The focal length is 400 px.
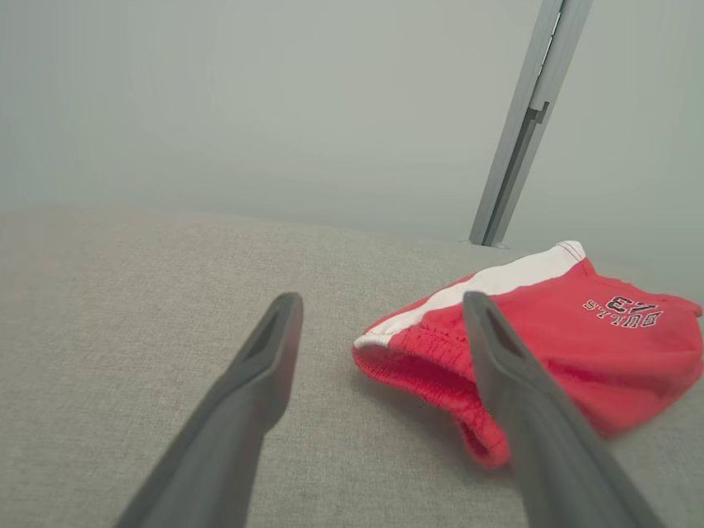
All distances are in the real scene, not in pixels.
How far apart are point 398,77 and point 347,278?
408 mm

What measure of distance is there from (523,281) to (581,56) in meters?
0.45

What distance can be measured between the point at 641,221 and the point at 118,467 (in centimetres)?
86.0

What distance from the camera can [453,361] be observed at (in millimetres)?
183

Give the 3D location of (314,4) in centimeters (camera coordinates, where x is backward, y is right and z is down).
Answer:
(-57.0, -5.1, -36.0)

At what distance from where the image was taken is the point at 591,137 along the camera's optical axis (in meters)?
0.65

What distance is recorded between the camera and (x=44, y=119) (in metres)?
0.65

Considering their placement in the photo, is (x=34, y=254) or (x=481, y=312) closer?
(x=481, y=312)

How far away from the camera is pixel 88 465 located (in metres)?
0.18

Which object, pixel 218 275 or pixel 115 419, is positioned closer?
pixel 115 419

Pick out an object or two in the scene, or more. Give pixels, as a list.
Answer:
- garment [588, 347]

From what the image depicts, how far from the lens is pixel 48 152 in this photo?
0.68 metres

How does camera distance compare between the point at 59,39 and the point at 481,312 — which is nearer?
the point at 481,312

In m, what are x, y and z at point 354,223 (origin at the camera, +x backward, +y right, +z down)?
(-0.735, 0.005, -0.072)

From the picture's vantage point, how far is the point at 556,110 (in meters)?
0.63

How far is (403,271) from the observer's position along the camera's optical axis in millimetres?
363

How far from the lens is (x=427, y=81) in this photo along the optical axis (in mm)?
614

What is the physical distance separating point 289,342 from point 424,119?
620 mm
